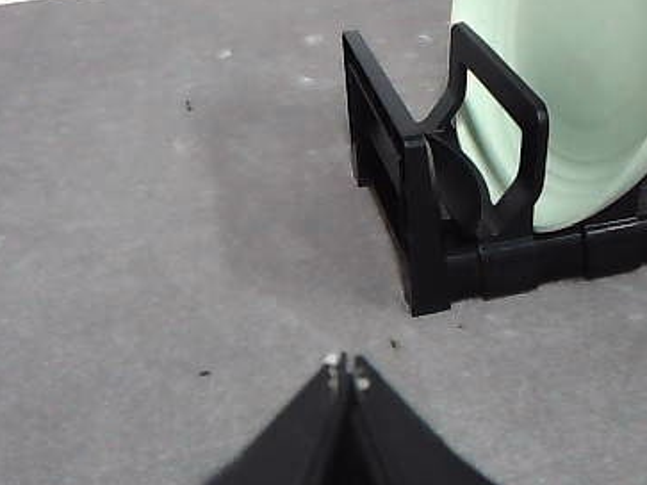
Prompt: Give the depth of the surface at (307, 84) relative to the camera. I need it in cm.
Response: 51.2 centimetres

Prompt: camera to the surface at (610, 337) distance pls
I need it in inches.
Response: 11.8 inches

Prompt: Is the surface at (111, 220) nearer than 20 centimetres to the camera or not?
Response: no

